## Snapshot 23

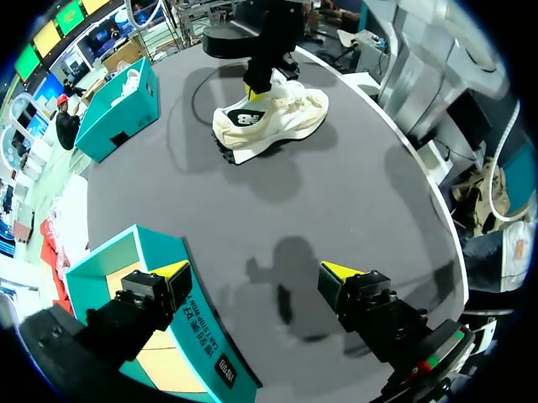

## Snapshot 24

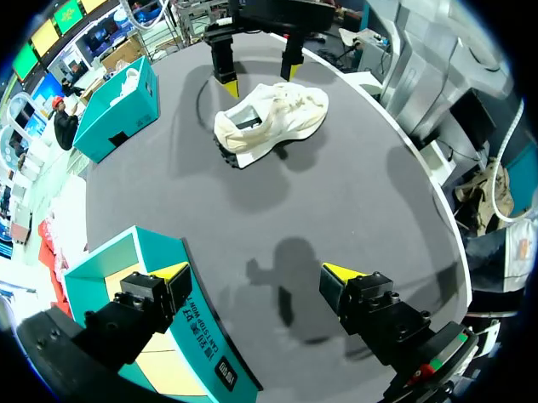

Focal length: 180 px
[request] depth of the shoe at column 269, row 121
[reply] I'd say 0.31 m.
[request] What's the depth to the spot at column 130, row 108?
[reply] Roughly 0.35 m from the viewpoint.
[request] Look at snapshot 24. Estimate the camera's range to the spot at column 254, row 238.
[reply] Approximately 0.32 m.
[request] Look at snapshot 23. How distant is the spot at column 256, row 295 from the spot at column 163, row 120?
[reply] 0.54 m or so.
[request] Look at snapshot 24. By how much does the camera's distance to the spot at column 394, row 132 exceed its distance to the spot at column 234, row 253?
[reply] By about 0.08 m.
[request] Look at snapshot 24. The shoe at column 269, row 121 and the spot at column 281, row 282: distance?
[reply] My estimate is 0.29 m.
